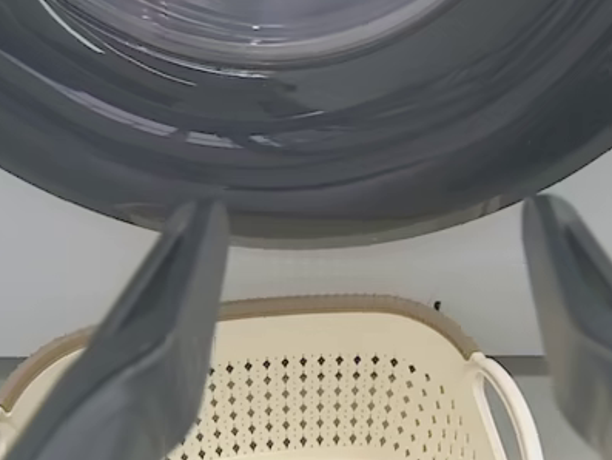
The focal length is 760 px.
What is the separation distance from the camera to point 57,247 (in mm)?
512

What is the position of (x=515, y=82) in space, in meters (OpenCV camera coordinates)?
(0.107, -0.074, 0.372)

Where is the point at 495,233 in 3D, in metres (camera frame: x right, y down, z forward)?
(0.129, 0.003, 0.505)

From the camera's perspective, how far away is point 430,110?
38.4 cm

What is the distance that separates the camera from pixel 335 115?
15.30 inches

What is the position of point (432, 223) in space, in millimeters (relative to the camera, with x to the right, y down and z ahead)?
(66, -3, 388)

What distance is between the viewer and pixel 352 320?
19.35 inches

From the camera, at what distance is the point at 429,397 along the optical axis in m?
0.507

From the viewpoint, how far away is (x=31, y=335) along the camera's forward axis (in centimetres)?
57.7

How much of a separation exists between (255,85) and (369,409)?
0.849 ft

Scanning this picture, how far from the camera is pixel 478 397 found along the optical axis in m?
0.457

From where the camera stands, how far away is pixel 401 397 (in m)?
0.524

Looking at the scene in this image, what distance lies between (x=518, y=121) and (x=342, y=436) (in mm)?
274

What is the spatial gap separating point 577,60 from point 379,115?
0.338 feet

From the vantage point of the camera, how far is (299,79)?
38.3 centimetres
